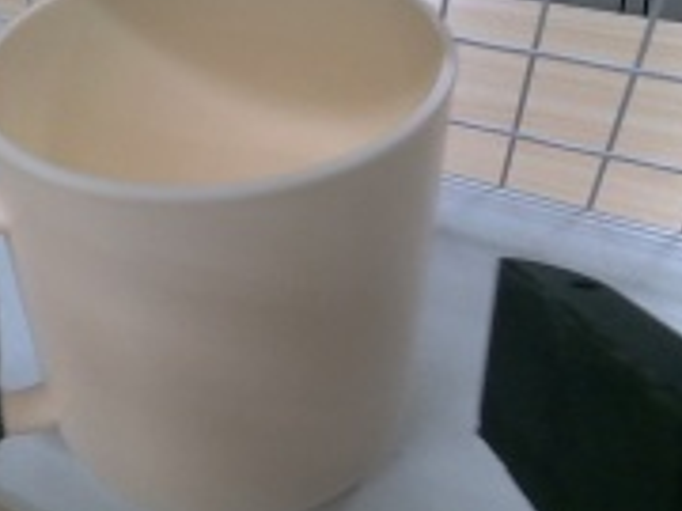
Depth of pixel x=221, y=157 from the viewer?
roughly 0.187 m
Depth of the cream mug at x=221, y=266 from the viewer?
roughly 0.122 m
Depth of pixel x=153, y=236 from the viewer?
roughly 0.118 m
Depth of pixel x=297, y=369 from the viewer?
roughly 0.141 m
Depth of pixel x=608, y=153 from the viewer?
roughly 0.241 m
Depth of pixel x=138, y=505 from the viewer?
roughly 0.171 m
